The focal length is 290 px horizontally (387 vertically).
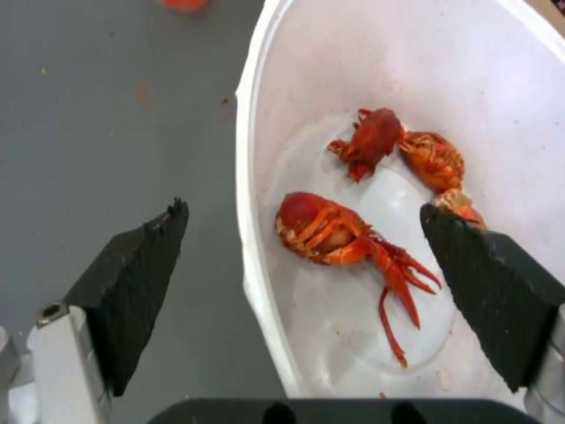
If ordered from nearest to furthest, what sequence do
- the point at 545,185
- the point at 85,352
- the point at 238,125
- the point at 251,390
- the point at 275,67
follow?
the point at 85,352
the point at 238,125
the point at 275,67
the point at 251,390
the point at 545,185

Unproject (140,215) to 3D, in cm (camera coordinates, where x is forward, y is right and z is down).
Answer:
(16.9, -8.6, 0.2)

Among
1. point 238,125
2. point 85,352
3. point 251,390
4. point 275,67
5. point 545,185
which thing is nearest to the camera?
point 85,352

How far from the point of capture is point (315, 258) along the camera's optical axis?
0.555 feet

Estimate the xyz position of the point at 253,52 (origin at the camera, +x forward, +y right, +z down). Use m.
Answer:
(0.106, -0.011, -0.045)

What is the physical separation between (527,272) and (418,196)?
6.05 inches

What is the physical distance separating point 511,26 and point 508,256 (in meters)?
0.155

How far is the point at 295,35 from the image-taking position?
0.145 m

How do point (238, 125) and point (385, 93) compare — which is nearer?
point (238, 125)

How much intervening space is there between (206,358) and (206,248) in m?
0.047

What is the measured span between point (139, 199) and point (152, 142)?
32mm

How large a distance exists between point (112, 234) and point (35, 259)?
0.037 metres

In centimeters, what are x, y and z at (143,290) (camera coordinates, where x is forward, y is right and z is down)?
(8.6, -4.3, 1.8)

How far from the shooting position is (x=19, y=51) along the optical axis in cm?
18.1

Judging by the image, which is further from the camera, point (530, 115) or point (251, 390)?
point (530, 115)

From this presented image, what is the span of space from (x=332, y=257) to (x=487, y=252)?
0.087 meters

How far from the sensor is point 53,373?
0.187ft

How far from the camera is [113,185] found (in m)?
0.170

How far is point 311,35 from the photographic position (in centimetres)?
16.0

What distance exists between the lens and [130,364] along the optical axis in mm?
79

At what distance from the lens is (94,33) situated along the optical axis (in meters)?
0.198

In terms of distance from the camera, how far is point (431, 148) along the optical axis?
8.50 inches

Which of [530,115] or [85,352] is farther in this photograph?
[530,115]
